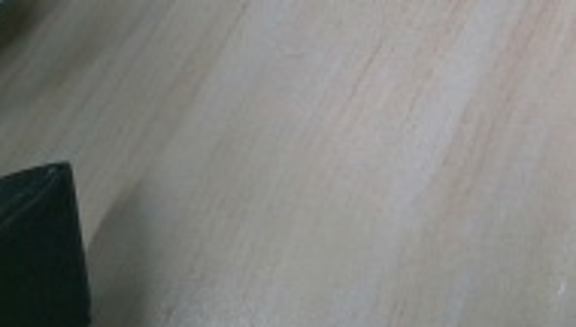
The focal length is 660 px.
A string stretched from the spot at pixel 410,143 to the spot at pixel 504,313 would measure thirty-one millimetres.
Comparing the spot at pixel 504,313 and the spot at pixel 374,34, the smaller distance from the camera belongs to the spot at pixel 504,313.
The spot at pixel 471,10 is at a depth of one hundred twenty millimetres.
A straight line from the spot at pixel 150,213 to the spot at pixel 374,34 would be fifty millimetres long.
